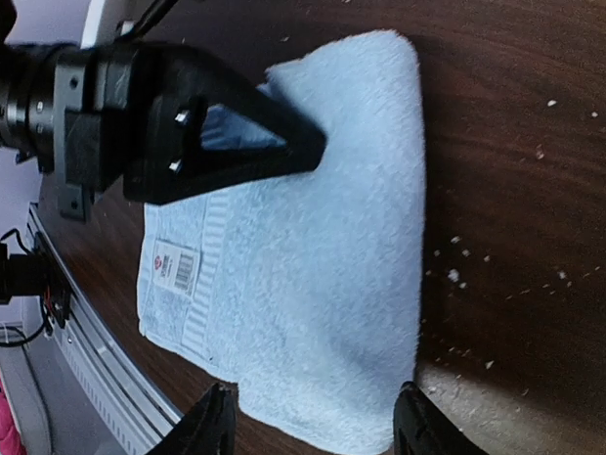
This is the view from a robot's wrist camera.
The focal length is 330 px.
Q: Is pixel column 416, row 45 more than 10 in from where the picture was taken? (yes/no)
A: No.
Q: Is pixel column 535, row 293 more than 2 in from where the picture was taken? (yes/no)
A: Yes.
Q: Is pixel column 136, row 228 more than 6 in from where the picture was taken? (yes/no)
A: Yes.
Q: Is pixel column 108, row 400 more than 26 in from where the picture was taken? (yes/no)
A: No.
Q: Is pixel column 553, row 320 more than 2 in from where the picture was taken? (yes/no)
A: Yes.
